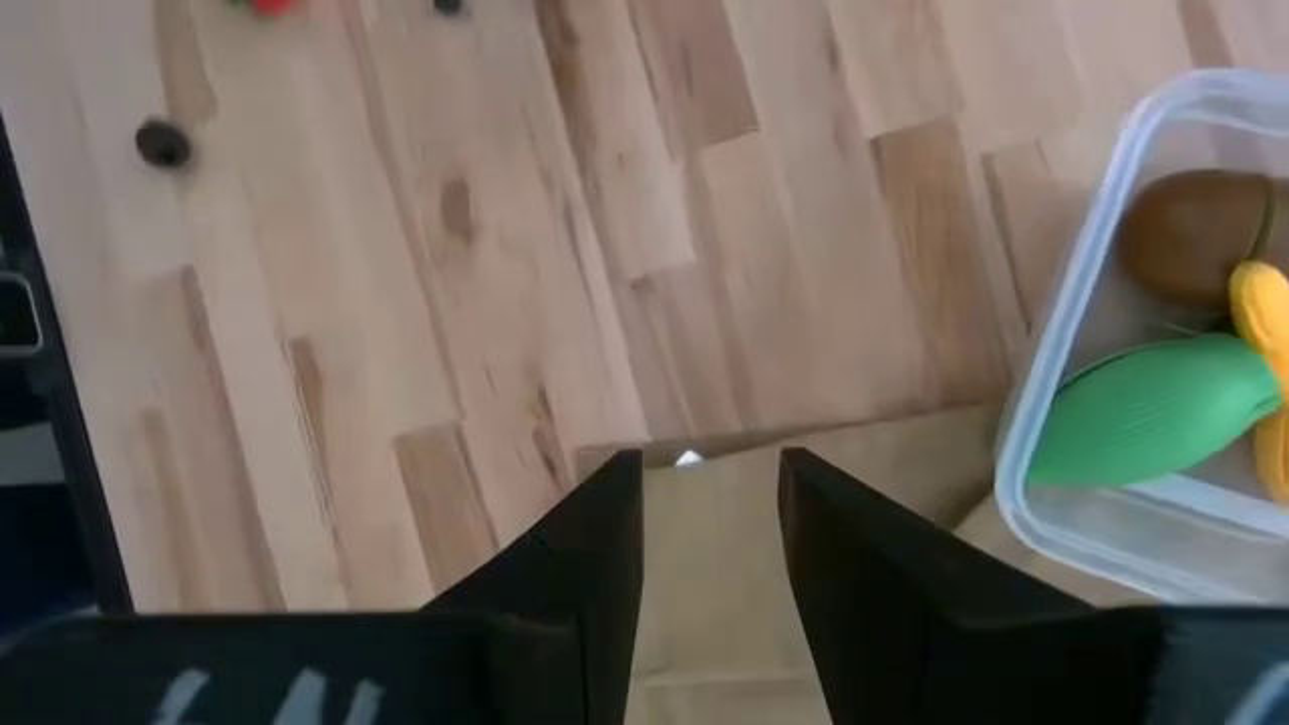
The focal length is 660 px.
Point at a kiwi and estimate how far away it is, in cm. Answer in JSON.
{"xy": [1193, 226], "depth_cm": 23.3}
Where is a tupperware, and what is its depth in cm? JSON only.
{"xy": [1179, 321], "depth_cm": 26.8}
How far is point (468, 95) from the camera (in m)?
0.327
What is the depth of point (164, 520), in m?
0.364
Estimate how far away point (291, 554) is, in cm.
35.3
